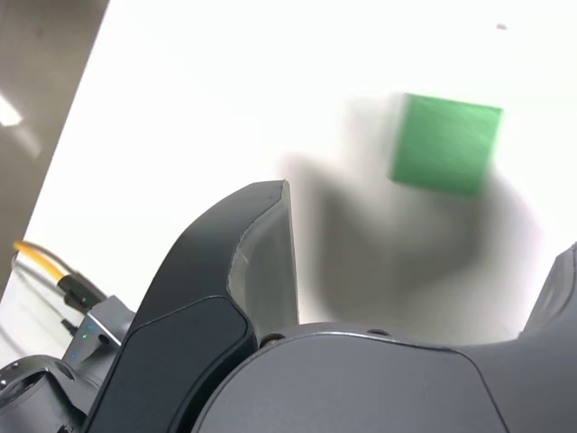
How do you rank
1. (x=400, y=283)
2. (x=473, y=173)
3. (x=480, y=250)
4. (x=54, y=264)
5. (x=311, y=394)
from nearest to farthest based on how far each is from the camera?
(x=311, y=394), (x=473, y=173), (x=480, y=250), (x=400, y=283), (x=54, y=264)

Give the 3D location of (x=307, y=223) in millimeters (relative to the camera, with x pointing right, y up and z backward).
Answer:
(14, -4, -229)

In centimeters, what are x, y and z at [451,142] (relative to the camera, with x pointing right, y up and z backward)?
(7.1, 3.2, -15.0)

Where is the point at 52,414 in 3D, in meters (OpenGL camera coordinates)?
(-0.162, -0.137, -0.242)

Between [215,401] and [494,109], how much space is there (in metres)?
0.15

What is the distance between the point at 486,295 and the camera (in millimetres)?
205

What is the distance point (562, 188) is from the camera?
17.5 centimetres

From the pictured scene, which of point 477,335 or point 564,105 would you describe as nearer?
point 564,105

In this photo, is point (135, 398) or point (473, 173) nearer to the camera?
point (135, 398)

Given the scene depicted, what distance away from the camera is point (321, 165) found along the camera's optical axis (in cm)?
21.4

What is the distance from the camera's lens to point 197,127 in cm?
23.5

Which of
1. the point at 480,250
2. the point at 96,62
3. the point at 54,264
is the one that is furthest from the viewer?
the point at 54,264

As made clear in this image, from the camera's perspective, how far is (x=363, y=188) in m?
0.21

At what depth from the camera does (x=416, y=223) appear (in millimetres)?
206

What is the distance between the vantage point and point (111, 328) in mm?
295

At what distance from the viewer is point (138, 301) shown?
31.0 cm

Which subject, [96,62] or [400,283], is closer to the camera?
[400,283]

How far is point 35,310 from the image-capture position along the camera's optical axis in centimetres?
37.2

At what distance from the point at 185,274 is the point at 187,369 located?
0.02m

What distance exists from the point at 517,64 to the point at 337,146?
9.5 cm

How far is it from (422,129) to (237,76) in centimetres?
11.9

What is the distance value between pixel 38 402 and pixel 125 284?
0.10 metres

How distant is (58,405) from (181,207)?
0.16 metres
